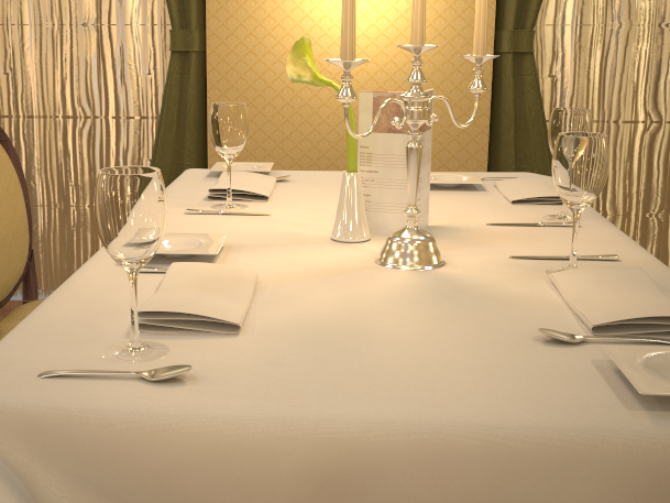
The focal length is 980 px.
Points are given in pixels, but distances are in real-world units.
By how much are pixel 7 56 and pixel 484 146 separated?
195cm

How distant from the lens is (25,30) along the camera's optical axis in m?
3.87

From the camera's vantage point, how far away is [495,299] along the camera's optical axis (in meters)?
1.47

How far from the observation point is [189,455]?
102 cm

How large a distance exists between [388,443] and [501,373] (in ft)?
0.68

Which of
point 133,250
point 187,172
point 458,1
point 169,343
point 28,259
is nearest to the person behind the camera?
point 133,250

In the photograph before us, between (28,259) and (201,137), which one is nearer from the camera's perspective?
(28,259)

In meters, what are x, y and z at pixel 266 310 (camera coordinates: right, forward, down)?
(-0.10, 1.39, 0.08)

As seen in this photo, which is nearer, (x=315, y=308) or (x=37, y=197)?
(x=315, y=308)

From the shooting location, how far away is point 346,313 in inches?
54.5

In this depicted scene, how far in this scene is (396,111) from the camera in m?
1.84

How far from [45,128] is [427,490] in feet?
10.8

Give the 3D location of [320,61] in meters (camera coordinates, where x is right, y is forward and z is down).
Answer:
(-0.06, 3.71, -0.72)

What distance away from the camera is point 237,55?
371 cm

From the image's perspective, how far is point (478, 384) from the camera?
112cm

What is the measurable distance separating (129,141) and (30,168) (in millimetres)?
439

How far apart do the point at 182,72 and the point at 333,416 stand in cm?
293

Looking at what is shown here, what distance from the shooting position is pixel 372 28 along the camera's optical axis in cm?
368

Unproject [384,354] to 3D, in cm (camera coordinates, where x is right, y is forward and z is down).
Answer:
(6, 121, 13)

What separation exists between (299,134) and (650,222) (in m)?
1.46

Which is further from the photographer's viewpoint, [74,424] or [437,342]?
[437,342]

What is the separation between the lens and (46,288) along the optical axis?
13.5ft

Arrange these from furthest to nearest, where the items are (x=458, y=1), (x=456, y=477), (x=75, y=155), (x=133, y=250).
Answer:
(x=75, y=155) → (x=458, y=1) → (x=133, y=250) → (x=456, y=477)
